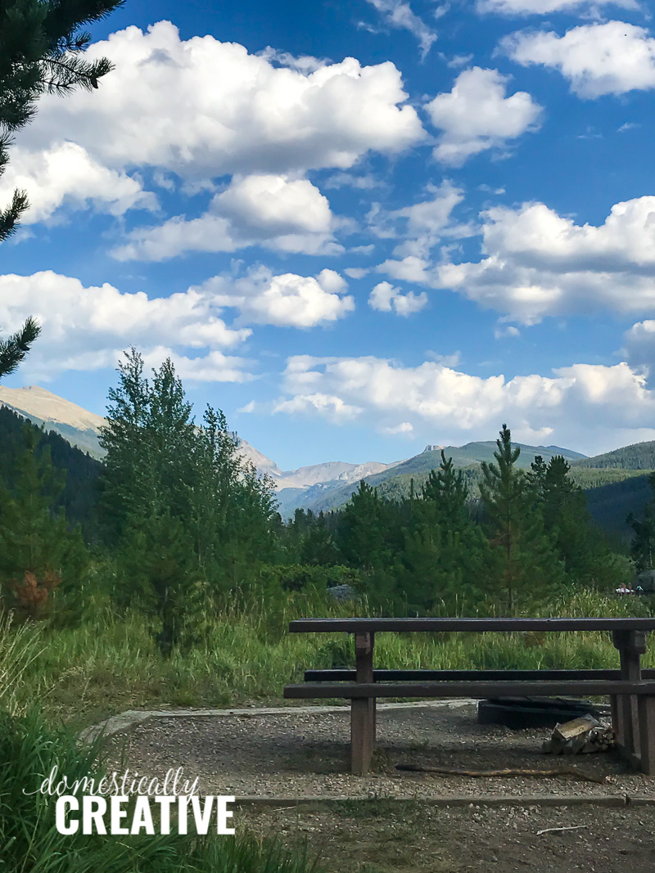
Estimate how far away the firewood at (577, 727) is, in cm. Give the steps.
Opposite edges: (551, 736), (598, 720)
Actual size ≈ 29.9 cm
Size in the image = √((598 - 551)² + (736 - 720)²) = 50 px
Focal length ≈ 820 px
Distance from the camera = focal length × actual size / size in the image = 820 × 29.9 / 50 = 490.4 cm
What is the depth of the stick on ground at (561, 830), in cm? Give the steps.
Opposite edges: (535, 833), (587, 825)
Actual size ≈ 22.8 cm
Size in the image = √((587 - 535)² + (833 - 825)²) = 53 px
Distance from the camera = focal length × actual size / size in the image = 820 × 22.8 / 53 = 352.8 cm
